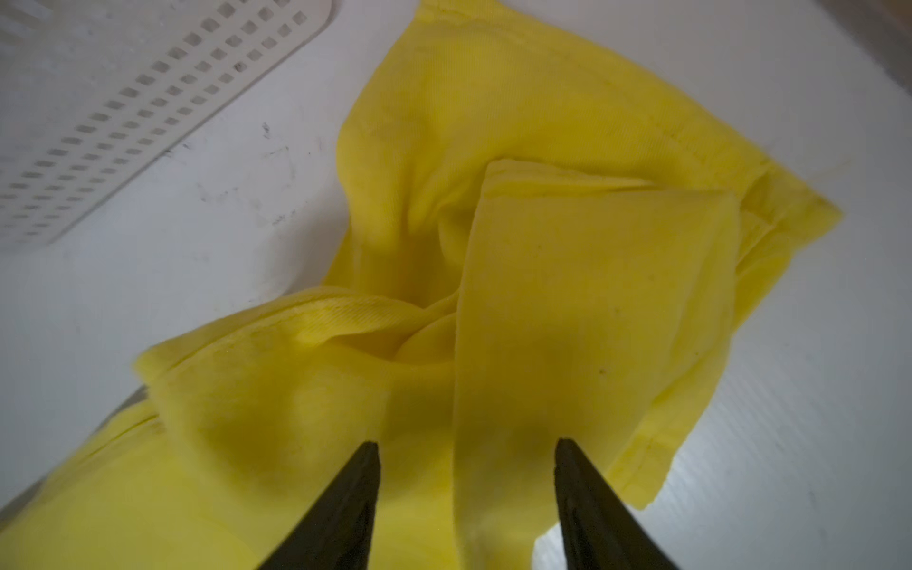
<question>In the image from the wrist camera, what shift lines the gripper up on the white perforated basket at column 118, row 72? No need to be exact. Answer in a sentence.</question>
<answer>You'd go 162 millimetres left and 102 millimetres up.</answer>
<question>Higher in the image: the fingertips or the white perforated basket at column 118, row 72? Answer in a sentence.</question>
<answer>In the image, the white perforated basket at column 118, row 72 appears higher than the fingertips.</answer>
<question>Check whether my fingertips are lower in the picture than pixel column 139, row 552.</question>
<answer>No.</answer>
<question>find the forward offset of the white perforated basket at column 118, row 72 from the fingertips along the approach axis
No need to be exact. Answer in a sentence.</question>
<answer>The white perforated basket at column 118, row 72 is 111 millimetres ahead.</answer>
